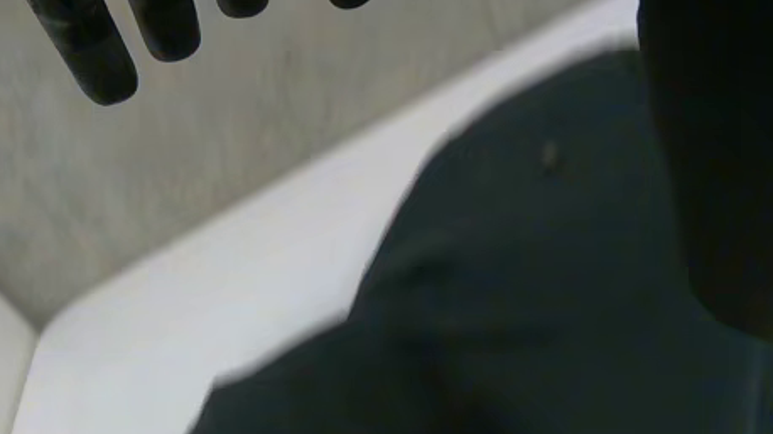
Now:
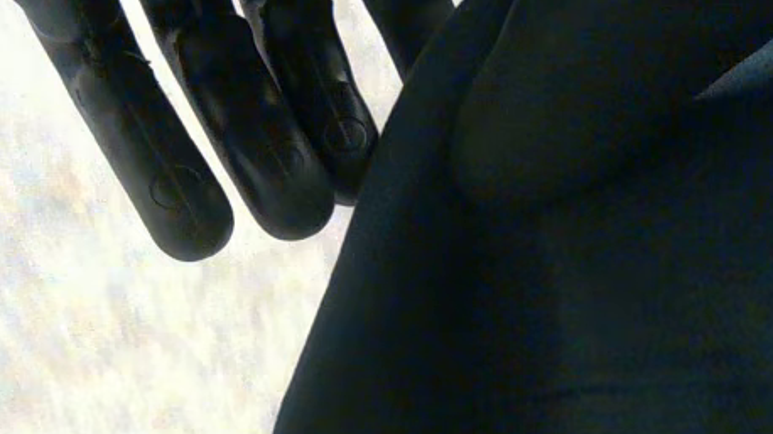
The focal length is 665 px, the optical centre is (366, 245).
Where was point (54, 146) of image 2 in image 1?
out of view
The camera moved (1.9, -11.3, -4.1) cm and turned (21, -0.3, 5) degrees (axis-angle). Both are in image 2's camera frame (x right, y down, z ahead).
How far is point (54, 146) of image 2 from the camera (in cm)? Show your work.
Same point in image 1: out of view, so can't triangulate
Depth ~ 61.5 cm
